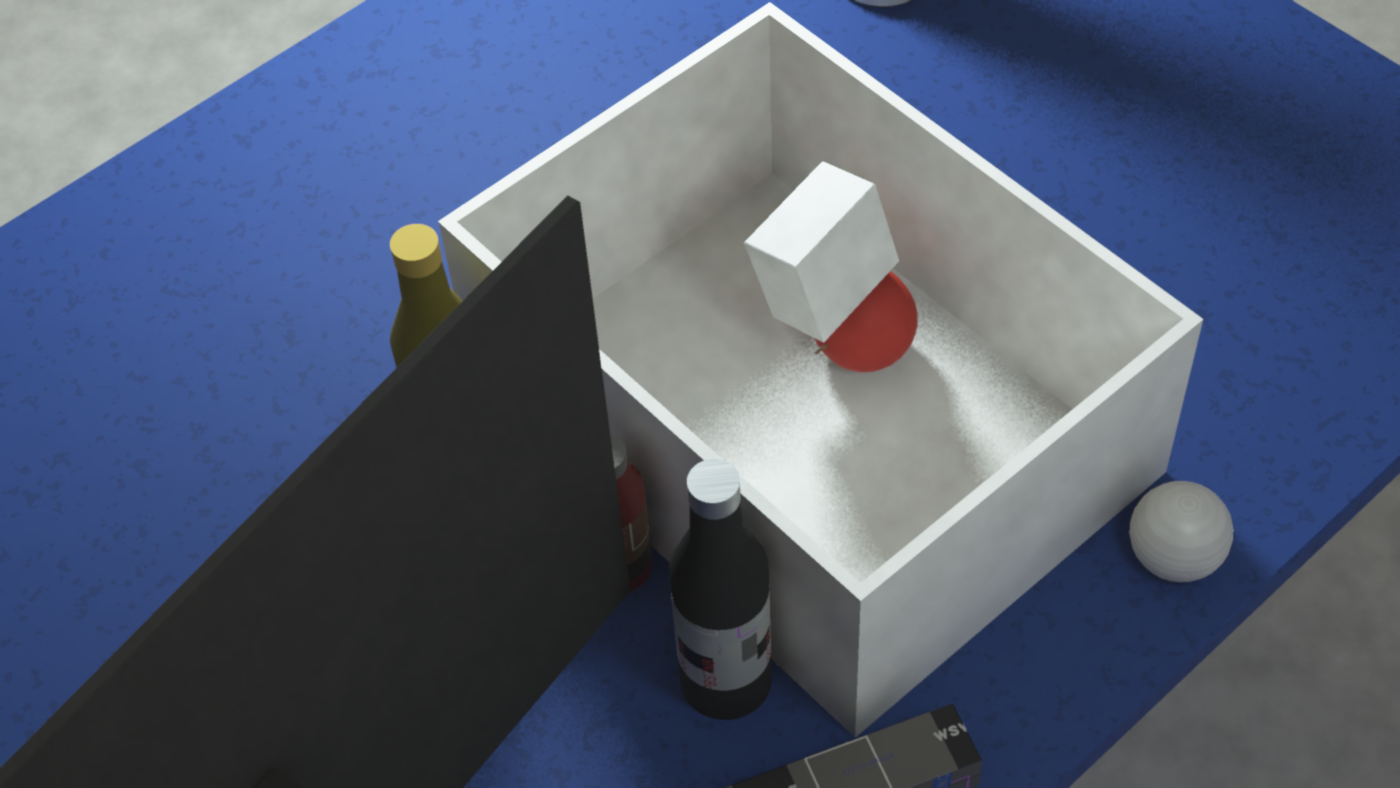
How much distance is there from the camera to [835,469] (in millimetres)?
1469

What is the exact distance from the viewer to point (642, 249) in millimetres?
1575

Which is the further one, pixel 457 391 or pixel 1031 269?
pixel 1031 269

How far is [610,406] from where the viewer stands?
134.7 centimetres

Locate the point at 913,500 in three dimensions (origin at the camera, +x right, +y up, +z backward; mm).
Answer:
(147, -73, -1451)

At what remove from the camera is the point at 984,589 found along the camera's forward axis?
1.35 metres

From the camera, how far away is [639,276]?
5.185 ft

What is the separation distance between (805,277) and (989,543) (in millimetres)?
221

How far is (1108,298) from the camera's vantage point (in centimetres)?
137.7

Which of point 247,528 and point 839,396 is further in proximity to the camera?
point 839,396

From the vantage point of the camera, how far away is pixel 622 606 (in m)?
1.41

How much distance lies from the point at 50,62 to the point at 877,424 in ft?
5.08

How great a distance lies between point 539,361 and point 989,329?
1.726ft

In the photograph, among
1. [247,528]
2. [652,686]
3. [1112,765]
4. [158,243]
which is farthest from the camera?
[1112,765]

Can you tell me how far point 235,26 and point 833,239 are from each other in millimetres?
1480

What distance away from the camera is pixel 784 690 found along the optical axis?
1.37 meters

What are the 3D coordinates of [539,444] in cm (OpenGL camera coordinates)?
(-8.6, -2.7, -112.5)
